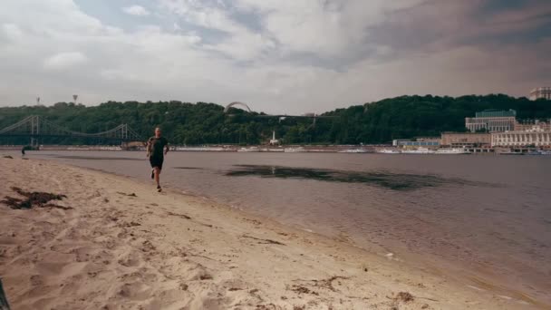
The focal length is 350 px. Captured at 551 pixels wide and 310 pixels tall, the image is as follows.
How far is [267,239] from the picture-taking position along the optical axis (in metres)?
7.01

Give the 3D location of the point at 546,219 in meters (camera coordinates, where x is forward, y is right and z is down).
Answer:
(12.20, 9.50, 2.27)

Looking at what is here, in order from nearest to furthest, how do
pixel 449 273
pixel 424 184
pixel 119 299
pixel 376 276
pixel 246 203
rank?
pixel 119 299 < pixel 376 276 < pixel 449 273 < pixel 246 203 < pixel 424 184

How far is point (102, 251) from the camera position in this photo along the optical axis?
4547 mm

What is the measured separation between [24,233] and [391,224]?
30.4 feet

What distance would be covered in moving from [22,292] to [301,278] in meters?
3.01

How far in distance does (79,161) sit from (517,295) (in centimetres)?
5358

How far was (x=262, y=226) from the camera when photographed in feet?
29.5

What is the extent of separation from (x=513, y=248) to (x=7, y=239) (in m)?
9.89

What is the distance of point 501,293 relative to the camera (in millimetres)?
5355

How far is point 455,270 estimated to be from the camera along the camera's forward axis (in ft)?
21.5

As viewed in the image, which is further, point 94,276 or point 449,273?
point 449,273

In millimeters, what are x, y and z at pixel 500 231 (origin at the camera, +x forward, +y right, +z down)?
(10211, 6592, 2242)

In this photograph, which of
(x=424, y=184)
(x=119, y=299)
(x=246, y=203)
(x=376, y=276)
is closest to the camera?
(x=119, y=299)

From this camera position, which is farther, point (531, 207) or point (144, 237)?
point (531, 207)

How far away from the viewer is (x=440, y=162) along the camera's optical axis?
2761 inches

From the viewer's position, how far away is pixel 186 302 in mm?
3426

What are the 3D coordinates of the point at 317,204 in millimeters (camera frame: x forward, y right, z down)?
(14422, 1742, 2042)

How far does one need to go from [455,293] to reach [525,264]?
10.6 feet

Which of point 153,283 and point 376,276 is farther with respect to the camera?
point 376,276

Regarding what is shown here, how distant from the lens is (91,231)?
5520 millimetres

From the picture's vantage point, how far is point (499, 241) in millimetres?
8961

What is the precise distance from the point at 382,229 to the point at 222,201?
6.80m
